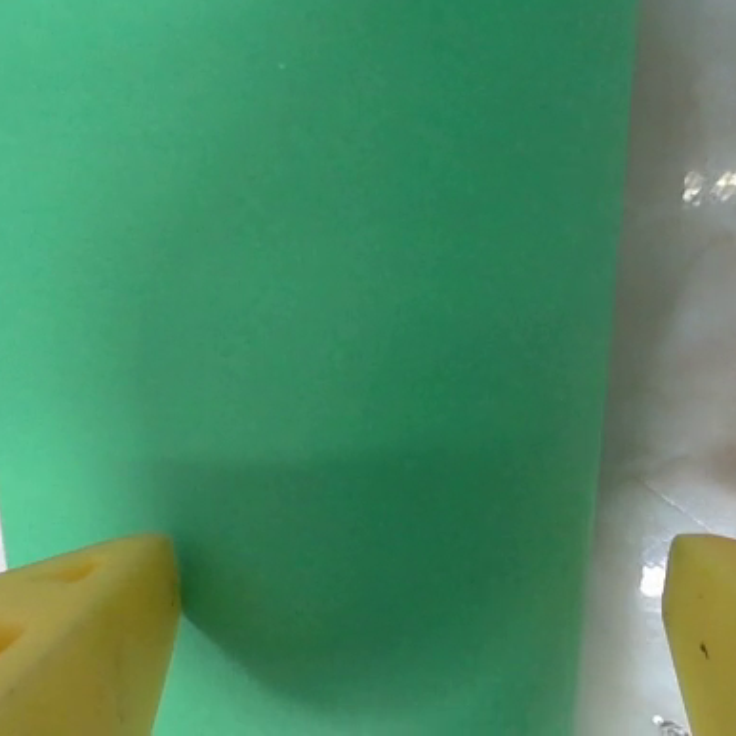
End effector frame, image vertical: up or down toward the green paper @ (279, 82)? Answer in a sentence.

The gripper, to aim squarely at the green paper @ (279, 82), must move in the image up.

What depth would a depth sensor at the camera report for the green paper @ (279, 82)? Answer in a sentence.

The green paper @ (279, 82) is at a depth of 0.082 m.

Quick one: lateral offset from the jaws to the green paper @ (279, 82)? Answer in a sentence.

Laterally, the green paper @ (279, 82) lies away from the gripper tips by 0.016 m to the left.

